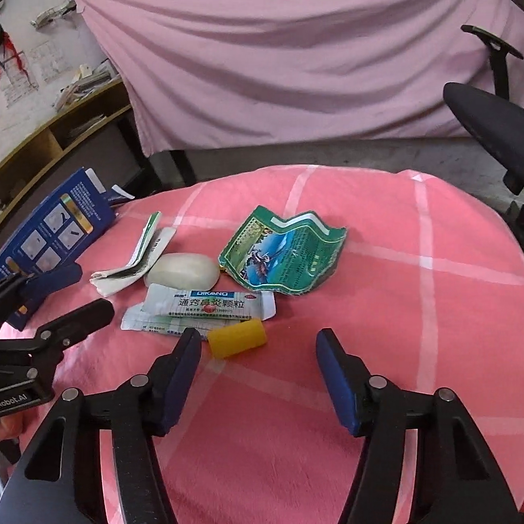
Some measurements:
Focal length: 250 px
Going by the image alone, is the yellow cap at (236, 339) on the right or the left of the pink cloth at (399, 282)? Left.
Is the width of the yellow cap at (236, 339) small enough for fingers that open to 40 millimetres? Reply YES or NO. YES.
